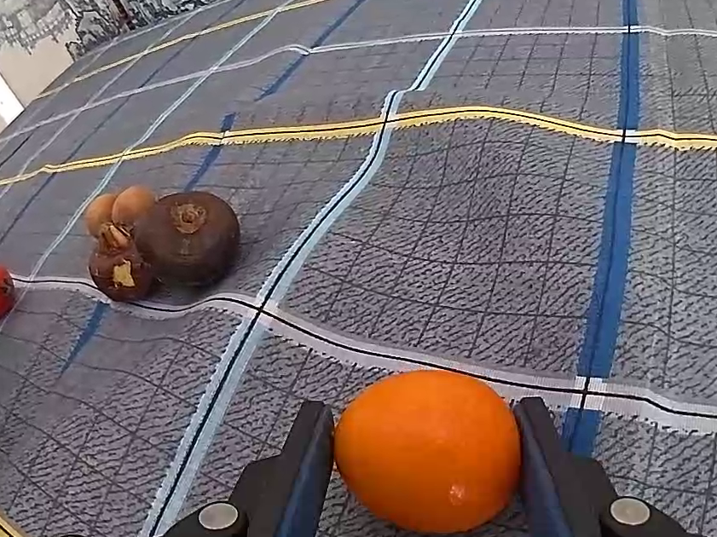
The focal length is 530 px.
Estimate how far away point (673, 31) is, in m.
0.239
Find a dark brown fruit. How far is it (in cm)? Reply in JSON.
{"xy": [188, 234], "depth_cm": 18.4}
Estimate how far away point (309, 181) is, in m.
0.224
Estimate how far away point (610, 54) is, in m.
0.234
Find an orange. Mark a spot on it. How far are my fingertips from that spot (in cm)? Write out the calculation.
Where the fingertips would meet: pixel (424, 427), depth ≈ 12.9 cm
Orange: pixel (424, 446), depth ≈ 9.9 cm
Forward = object depth - fingertip depth = 9.9 - 12.9 = -3.0 cm
Right of the fingertips ≈ 0.0 cm
Down from the fingertips ≈ -0.5 cm
Total distance = sqrt(forward^2 + right^2 + down^2) = sqrt((-3.0)^2 + 0.0^2 + (-0.5)^2) = 3.0 cm
